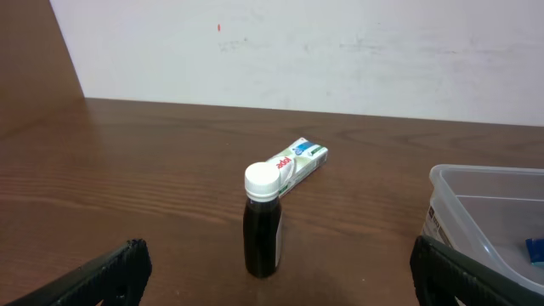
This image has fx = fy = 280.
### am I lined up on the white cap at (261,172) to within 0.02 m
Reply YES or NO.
NO

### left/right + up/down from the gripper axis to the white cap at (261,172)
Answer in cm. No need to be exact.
You'd move 1 cm left and 4 cm down.

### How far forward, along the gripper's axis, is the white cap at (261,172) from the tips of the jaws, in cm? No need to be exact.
Roughly 13 cm ahead of the tips.

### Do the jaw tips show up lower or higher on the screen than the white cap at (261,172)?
In the photo, the jaw tips appear lower than the white cap at (261,172).

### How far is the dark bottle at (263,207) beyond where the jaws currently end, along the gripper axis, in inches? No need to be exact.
Still 5 in.

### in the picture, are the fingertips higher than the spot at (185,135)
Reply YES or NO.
NO.

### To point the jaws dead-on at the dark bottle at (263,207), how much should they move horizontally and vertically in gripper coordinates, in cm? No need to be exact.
Shift 1 cm left and 7 cm down.

